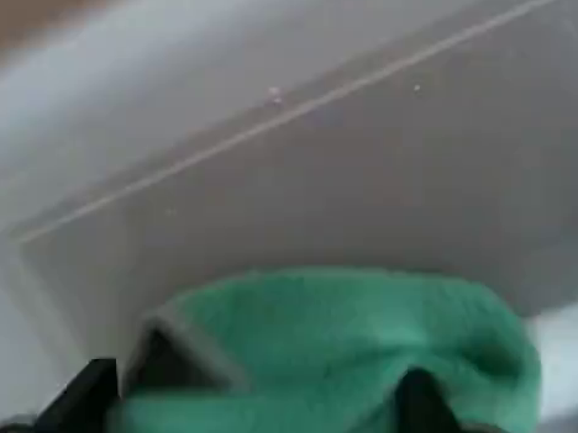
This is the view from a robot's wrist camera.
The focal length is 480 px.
Input: What's the camera's distance to point (105, 116)? Report lengths in cm.
Output: 13.6 centimetres from the camera.
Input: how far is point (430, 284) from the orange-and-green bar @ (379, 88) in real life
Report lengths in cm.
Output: This photo doesn't show any orange-and-green bar.
